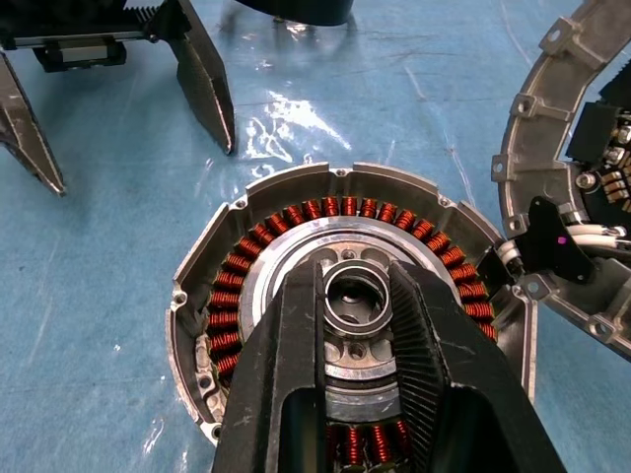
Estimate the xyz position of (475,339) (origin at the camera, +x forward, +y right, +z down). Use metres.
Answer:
(0.067, 0.029, 0.018)

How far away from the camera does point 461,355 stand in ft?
0.208

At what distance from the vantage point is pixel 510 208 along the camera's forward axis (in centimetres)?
10.6

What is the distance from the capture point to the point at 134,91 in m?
0.196

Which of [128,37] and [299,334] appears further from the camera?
[128,37]

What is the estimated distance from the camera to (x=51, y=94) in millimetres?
192

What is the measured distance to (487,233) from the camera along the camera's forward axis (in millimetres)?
112

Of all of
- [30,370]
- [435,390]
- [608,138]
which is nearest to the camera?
[435,390]

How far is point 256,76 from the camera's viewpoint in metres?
0.207

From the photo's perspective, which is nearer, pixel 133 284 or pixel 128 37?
pixel 133 284

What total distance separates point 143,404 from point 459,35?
259 millimetres

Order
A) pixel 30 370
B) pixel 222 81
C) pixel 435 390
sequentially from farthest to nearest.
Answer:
pixel 222 81 → pixel 30 370 → pixel 435 390

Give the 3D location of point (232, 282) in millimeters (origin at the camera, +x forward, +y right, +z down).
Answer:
(108, -22, 13)

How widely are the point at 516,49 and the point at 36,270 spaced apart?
27.4cm

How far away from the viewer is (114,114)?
0.185 metres

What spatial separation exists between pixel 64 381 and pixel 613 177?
6.21 inches

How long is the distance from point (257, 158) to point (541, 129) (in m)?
0.111

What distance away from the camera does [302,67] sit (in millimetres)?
214

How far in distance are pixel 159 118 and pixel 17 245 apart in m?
0.082

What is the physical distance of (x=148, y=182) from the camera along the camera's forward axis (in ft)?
0.531

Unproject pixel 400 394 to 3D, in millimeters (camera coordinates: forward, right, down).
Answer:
(86, 20, 35)

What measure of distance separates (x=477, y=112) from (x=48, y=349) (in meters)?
0.208

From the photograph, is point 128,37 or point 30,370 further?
point 128,37
